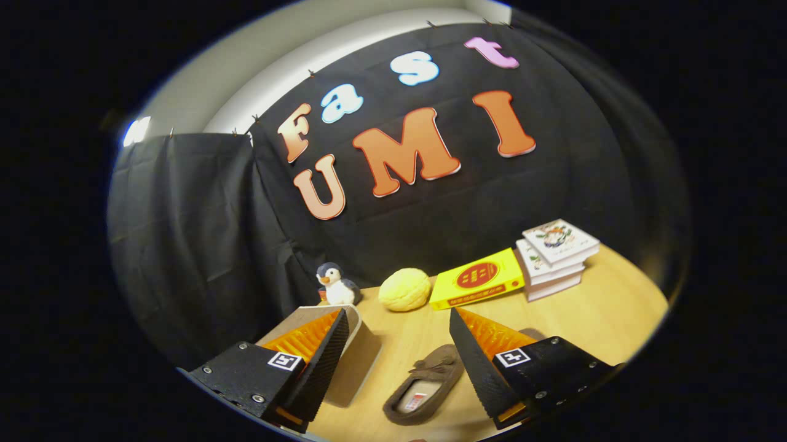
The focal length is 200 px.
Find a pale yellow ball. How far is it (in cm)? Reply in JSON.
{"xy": [406, 289], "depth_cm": 56.8}
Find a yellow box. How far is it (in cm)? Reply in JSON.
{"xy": [484, 278], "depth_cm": 52.3}
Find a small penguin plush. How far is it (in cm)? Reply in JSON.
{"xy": [342, 292], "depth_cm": 69.9}
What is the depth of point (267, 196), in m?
1.104
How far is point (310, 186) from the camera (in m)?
0.968
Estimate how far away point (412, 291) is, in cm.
56.5
